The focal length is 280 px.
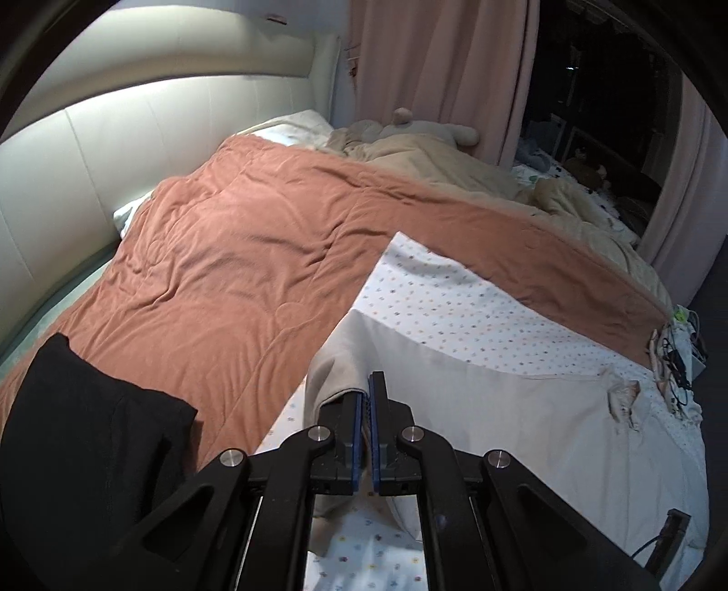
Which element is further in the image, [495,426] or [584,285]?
[584,285]

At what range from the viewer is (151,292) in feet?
1.311

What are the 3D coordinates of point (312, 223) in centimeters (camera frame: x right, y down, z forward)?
(-9.2, -15.7, 49.9)

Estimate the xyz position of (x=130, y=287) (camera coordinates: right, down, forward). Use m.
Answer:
(-0.439, -0.038, 0.395)

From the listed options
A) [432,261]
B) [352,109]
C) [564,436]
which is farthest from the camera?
[352,109]

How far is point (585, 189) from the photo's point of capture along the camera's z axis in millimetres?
1221

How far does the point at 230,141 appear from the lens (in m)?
0.642

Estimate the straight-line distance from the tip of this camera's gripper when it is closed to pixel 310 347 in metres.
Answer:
0.278

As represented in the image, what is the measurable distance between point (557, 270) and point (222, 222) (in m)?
0.704

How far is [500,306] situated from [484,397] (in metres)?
0.227

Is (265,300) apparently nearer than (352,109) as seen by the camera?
Yes

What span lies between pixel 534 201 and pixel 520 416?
0.828 meters

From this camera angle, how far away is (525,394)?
1.236 feet

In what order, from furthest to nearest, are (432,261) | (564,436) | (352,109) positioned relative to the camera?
1. (352,109)
2. (432,261)
3. (564,436)

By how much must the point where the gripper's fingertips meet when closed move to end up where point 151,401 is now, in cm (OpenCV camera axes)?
(-22.9, 6.7, 9.8)

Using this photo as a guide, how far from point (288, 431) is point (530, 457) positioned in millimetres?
320

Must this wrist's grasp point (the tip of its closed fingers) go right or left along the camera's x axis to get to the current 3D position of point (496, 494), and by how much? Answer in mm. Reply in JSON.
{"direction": "right", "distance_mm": 32}

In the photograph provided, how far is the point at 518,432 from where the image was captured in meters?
0.322

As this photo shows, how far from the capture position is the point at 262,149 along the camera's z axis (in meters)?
0.628

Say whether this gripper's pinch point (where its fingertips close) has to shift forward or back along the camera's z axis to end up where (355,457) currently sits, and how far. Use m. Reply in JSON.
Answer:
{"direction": "back", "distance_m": 0.060}

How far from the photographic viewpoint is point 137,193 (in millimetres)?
448

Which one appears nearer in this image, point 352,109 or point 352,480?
point 352,480

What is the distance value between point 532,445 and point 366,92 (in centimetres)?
142.8

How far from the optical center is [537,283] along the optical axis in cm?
52.7

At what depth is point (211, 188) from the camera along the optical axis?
537 millimetres

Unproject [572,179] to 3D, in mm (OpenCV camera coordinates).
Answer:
(1339, -817, 1262)

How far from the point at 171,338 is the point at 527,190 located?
1.165m
